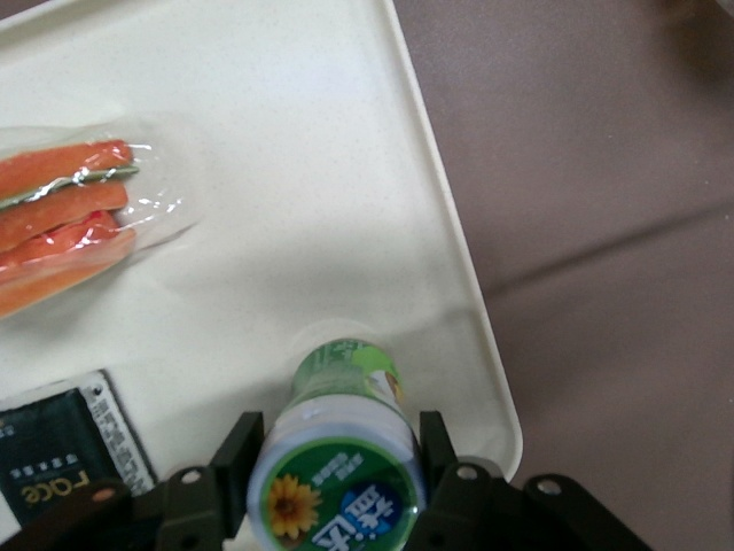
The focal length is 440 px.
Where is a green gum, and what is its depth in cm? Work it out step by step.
Position in the image: (338, 471)
Endpoints: (264, 444), (418, 444)
Size in pixels = 418 − 264 = 154 px
Real size ≈ 4.5 cm
Distance from the camera = focal length × real size / size in pixels = 440 × 4.5 / 154 = 12.9 cm
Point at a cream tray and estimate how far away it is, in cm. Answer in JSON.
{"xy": [345, 230], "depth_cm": 19.7}
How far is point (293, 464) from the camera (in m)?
0.126
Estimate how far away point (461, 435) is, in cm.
21.4
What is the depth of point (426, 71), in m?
0.184
